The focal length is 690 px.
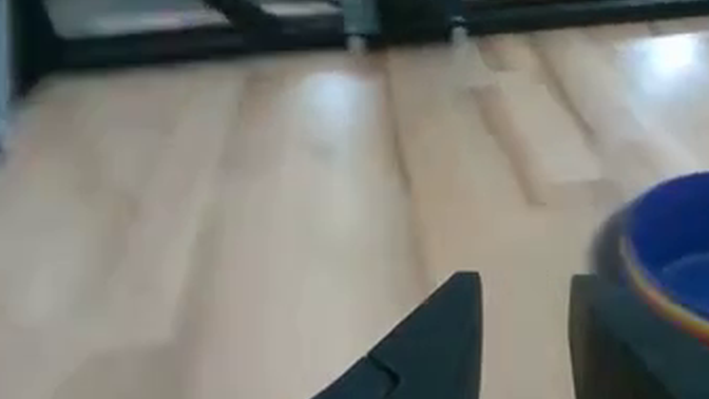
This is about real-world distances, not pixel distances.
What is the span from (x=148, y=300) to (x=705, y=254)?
0.301 metres

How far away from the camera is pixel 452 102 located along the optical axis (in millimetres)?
586

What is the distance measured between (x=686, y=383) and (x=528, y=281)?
1.044 feet

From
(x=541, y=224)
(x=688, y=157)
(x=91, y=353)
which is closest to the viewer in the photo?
(x=91, y=353)

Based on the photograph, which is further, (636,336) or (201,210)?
(201,210)

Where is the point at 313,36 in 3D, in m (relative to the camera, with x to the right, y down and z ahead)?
(-0.040, -0.169, 0.727)

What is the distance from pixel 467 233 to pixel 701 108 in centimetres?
25.9

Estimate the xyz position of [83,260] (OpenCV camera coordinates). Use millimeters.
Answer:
(-161, 37, 451)

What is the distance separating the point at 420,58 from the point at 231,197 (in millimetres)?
277

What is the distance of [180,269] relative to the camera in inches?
16.95

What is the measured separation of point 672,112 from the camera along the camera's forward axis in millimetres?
527

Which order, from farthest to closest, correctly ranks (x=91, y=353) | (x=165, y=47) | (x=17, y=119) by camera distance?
(x=165, y=47) → (x=17, y=119) → (x=91, y=353)

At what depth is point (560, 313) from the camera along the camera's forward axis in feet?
1.152

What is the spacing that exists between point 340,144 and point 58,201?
200 millimetres

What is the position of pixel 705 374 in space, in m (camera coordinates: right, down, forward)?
(0.037, 0.019, 0.067)

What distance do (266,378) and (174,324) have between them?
7.2 centimetres

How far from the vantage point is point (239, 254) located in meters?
0.435

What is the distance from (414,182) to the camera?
480 mm

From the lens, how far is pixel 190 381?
0.350 meters

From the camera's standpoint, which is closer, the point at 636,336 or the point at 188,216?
the point at 636,336

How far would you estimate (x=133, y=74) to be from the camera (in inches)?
28.42

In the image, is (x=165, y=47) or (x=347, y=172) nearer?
(x=347, y=172)

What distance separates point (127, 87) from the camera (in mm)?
690
